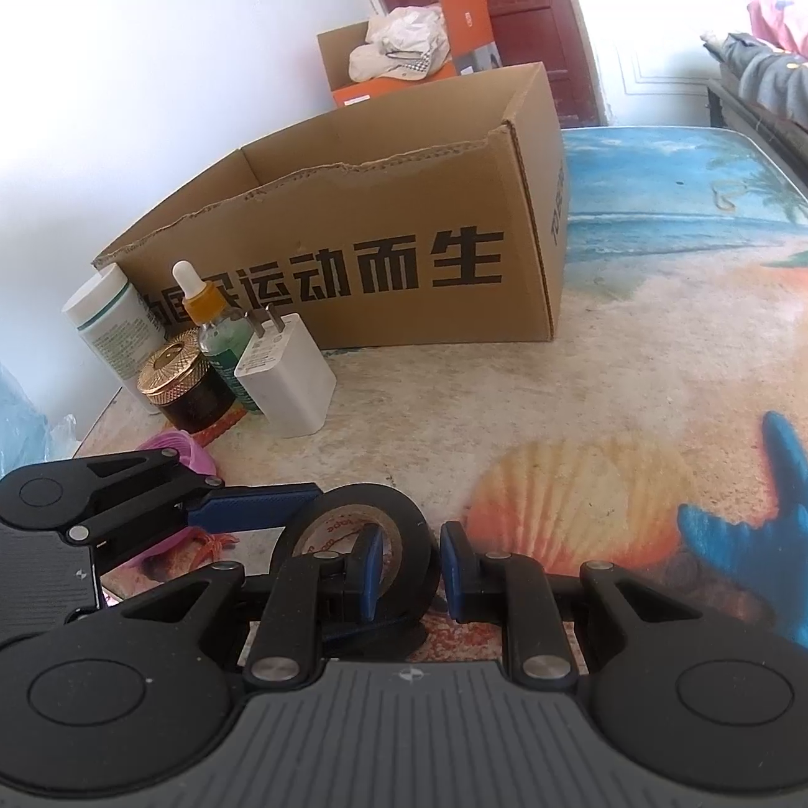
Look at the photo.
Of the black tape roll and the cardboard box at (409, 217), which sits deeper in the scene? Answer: The cardboard box
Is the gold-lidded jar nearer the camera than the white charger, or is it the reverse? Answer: The white charger
